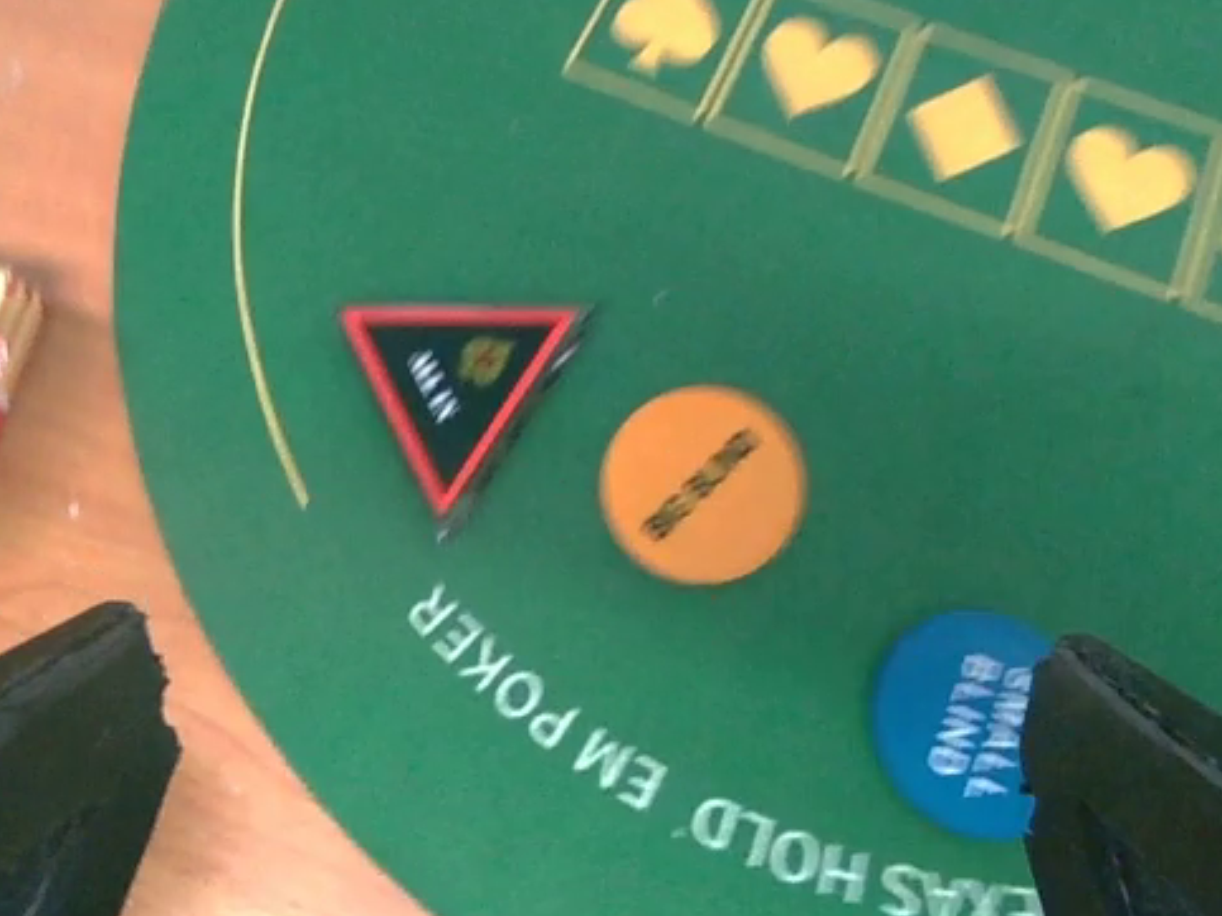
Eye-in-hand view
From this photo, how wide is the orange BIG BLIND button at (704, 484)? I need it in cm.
5
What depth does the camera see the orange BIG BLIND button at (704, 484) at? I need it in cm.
25
